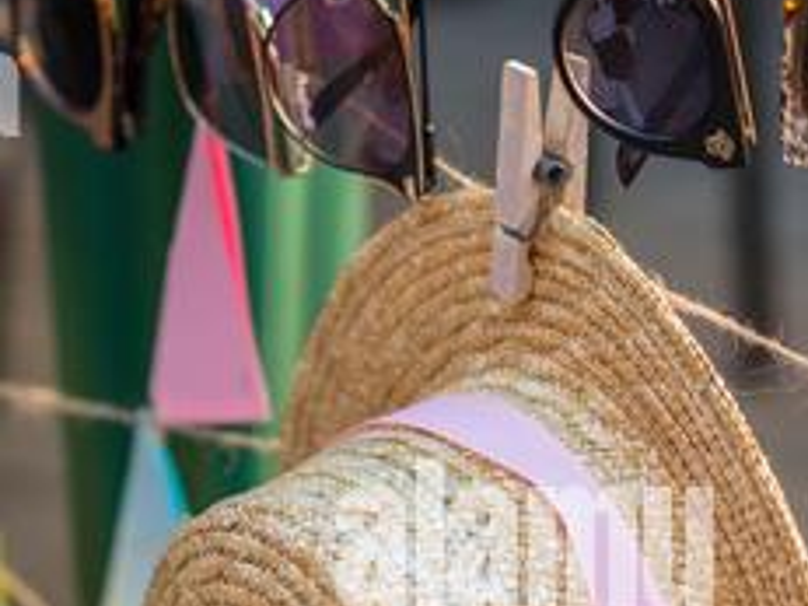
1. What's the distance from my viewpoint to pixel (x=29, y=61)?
I'd say 1.50 m.
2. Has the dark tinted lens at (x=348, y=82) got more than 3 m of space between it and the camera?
no
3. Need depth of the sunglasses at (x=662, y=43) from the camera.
Depth: 1.23 m.
